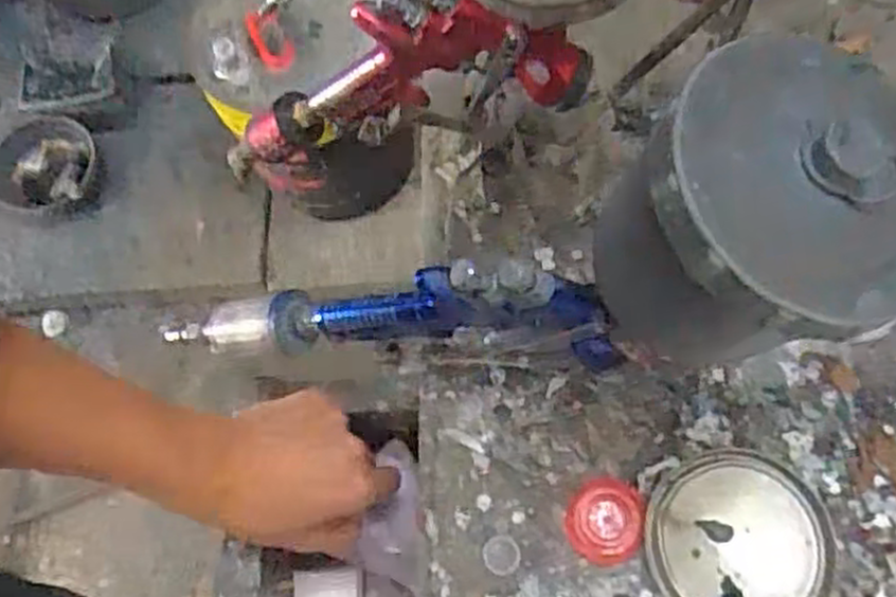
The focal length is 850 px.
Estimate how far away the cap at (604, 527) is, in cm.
46.1
